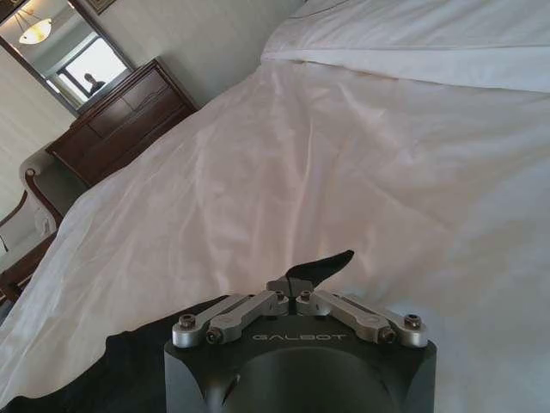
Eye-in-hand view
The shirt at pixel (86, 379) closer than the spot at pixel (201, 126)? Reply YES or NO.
YES.
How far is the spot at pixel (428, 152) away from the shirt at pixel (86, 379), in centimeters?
50.2cm.
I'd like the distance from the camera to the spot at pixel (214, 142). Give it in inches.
32.2in.
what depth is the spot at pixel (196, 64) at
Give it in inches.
122.2in.
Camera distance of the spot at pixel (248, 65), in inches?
126.0in.
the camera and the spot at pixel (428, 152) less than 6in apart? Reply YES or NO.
NO.
